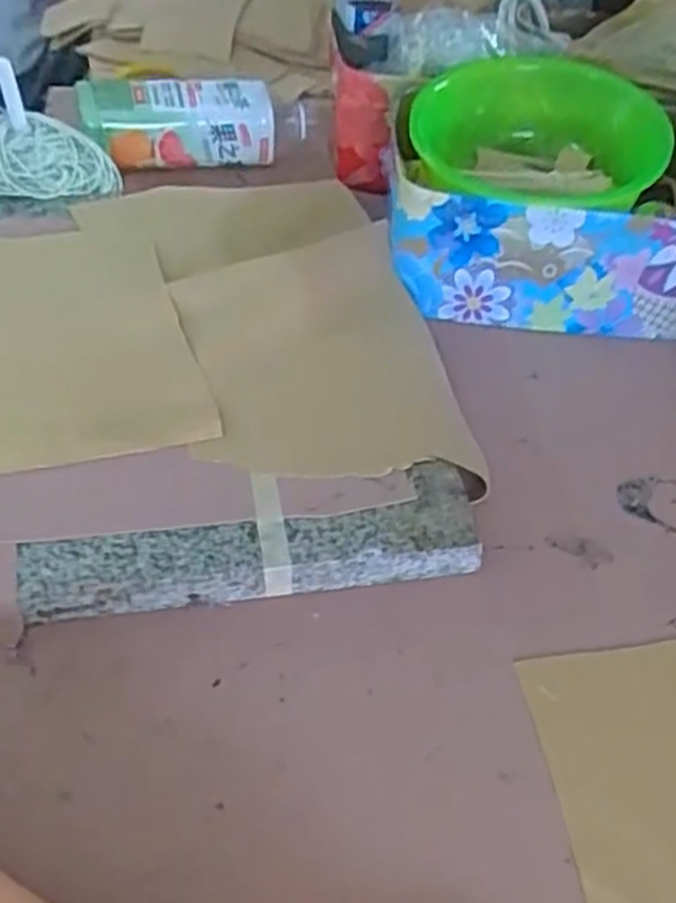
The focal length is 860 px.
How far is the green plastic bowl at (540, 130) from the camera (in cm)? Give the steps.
Endpoints: (406, 116), (675, 142)
Physical size ~ 20.8 cm
Size in pixels = sqrt((675 - 406)**2 + (142 - 116)**2) = 270 px
Depth = focal length * physical size / size in pixels = 860 * 20.8 / 270 = 66.3 cm
